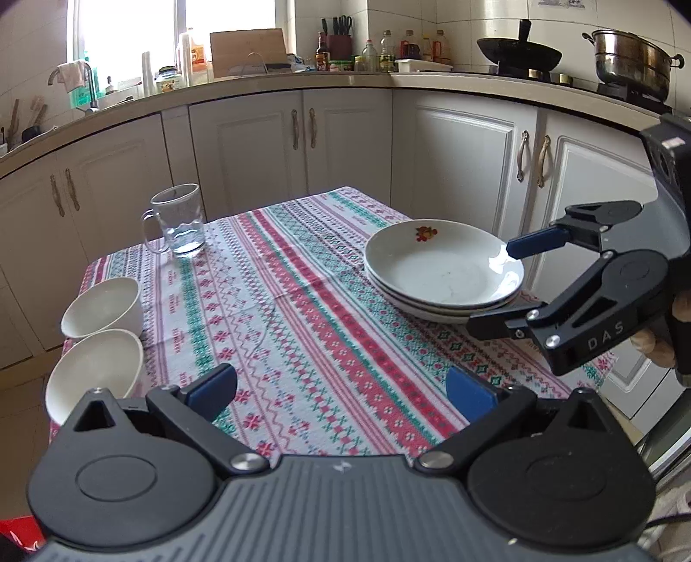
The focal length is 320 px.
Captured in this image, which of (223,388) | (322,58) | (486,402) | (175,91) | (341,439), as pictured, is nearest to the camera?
(486,402)

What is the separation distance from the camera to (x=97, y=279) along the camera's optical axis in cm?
42.4

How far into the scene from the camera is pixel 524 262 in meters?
0.85

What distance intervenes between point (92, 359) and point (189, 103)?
85.9 cm

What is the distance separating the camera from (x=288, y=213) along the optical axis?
0.57m

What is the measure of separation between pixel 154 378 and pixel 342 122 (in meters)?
1.07

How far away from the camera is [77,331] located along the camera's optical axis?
27.2cm

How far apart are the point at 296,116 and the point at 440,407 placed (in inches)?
40.74

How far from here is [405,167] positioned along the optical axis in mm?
1187

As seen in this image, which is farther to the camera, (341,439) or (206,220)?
(206,220)

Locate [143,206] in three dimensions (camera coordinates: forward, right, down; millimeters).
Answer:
(870, -643, -275)

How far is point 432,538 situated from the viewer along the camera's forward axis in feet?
0.12

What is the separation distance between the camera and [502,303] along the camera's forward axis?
285 millimetres

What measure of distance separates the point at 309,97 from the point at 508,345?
1.01 metres

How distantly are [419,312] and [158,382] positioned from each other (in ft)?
0.85

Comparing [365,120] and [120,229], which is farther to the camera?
[365,120]

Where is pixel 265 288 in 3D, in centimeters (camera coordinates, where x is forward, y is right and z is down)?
(38.7, -9.5, -0.4)

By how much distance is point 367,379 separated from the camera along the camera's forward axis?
269 mm

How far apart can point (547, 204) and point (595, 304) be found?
773 mm

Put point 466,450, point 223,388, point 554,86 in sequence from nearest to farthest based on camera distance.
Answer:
point 466,450 → point 223,388 → point 554,86

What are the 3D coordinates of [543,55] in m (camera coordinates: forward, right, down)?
(0.663, 0.638, -0.753)

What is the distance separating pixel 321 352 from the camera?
300mm

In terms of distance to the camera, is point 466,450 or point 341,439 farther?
point 341,439
